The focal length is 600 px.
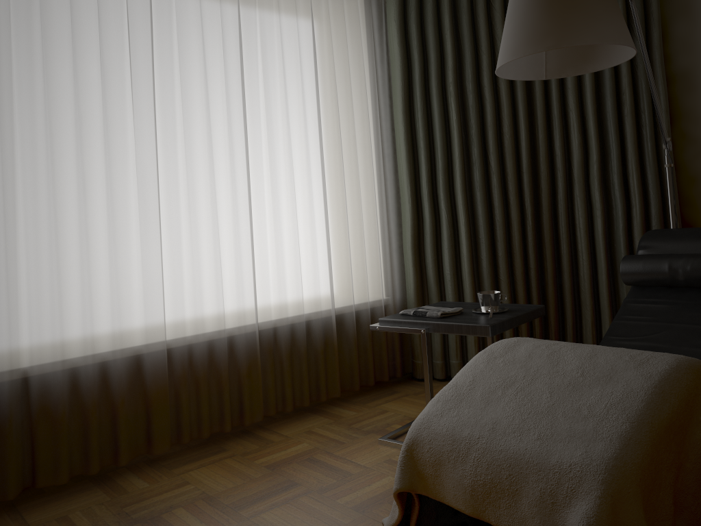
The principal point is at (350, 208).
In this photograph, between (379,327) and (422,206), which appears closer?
(379,327)

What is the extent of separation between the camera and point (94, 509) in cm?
209

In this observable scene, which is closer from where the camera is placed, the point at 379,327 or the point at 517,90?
the point at 379,327

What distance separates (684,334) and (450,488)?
1.24 metres

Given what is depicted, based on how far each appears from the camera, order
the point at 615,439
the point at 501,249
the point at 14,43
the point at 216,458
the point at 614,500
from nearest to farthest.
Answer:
the point at 614,500, the point at 615,439, the point at 14,43, the point at 216,458, the point at 501,249

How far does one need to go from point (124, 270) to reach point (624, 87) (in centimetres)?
276

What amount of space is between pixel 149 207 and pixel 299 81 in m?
1.04

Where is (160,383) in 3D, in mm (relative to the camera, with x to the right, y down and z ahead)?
(-785, 721, 2497)

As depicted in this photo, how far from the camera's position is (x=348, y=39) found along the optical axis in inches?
133

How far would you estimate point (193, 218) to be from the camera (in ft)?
8.69

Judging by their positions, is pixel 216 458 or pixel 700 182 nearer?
pixel 216 458

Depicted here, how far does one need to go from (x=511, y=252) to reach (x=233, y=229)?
1585mm

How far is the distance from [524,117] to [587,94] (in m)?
0.38

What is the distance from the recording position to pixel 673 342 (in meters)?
2.24

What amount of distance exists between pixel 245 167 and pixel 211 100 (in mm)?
342

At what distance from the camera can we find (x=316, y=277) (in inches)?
120

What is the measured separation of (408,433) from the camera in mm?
1693

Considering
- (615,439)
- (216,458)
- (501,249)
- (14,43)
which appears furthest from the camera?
(501,249)

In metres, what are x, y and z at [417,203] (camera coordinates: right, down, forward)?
(0.39, -0.03, 3.49)

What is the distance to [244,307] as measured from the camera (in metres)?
2.78

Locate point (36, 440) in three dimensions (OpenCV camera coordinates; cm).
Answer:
(-115, 85, 221)

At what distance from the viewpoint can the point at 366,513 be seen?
193cm

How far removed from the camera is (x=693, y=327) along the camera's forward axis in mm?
2257
